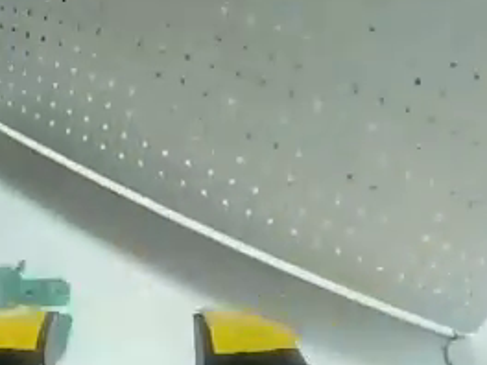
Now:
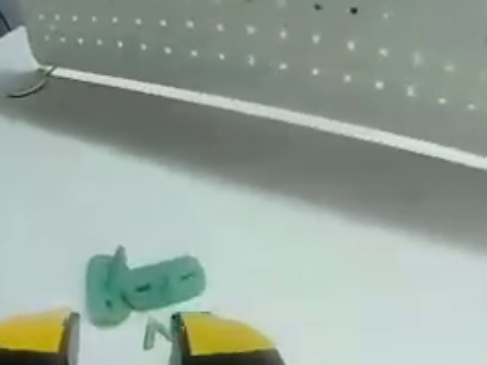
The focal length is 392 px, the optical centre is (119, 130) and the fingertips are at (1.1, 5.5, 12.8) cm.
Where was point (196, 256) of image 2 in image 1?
[67, 281]
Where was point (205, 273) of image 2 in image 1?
[70, 293]
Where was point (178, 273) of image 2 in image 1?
[54, 288]
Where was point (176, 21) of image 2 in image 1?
[96, 109]
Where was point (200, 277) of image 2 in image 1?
[67, 294]
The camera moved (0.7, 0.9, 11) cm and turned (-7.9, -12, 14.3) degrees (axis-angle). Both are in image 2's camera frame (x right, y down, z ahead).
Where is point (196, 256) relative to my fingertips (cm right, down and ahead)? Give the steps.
Match in image 1: (67, 281)
Lens distortion: too large to triangulate
Depth by eye: about 21.8 cm
Right of the camera: about 4.5 cm
Down from the camera: about 7.3 cm
Offset = (right, down, depth) - fingertips = (4.5, 7.3, 21.8) - (1.1, 5.5, 12.8) = (3.4, 1.8, 9.0) cm
Between the fingers? no
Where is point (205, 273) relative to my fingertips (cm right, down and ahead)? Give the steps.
Match in image 1: (70, 293)
Lens distortion: too large to triangulate
Depth by eye: about 20.6 cm
Right of the camera: about 4.9 cm
Down from the camera: about 8.0 cm
Offset = (right, down, depth) - fingertips = (4.9, 8.0, 20.6) - (1.1, 5.5, 12.8) = (3.8, 2.5, 7.8) cm
Between the fingers? no
